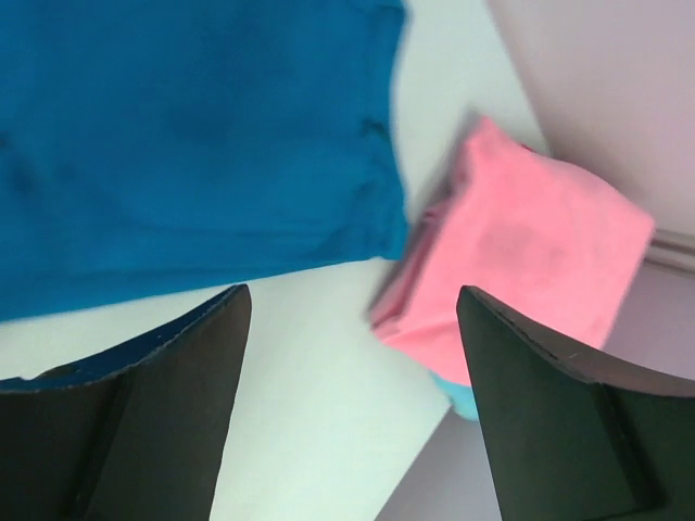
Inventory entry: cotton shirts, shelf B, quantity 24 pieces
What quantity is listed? 24 pieces
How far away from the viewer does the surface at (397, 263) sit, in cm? 34.1 cm
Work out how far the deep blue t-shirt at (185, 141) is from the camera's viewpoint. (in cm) 22.8 cm
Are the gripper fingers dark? Yes, both gripper fingers are dark.
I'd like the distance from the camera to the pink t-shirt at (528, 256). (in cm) 35.5 cm
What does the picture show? A gripper's two fingers are above a pale surface with a deep blue cloth on the left and a folded pink cloth on the right, with a bit of light blue under the pink one.
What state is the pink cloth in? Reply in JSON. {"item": "pink cloth", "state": "folded"}
